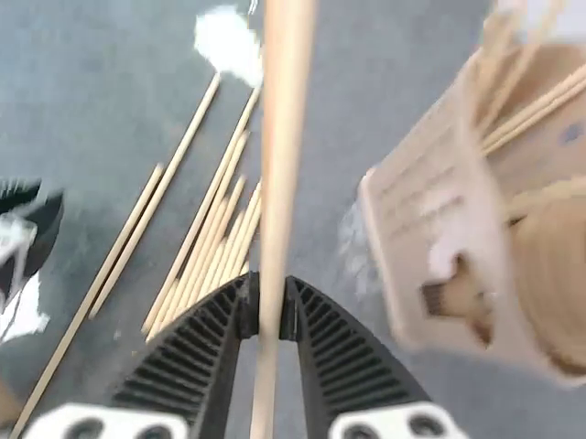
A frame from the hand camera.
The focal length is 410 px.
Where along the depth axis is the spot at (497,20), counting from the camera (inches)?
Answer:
6.7 in
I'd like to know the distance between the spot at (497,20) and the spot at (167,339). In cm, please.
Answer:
17.3 cm
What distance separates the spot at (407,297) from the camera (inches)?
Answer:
12.0 in
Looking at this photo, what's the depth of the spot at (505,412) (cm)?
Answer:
32.3 cm
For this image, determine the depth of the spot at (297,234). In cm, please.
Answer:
33.1 cm
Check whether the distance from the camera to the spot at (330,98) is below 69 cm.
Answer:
yep
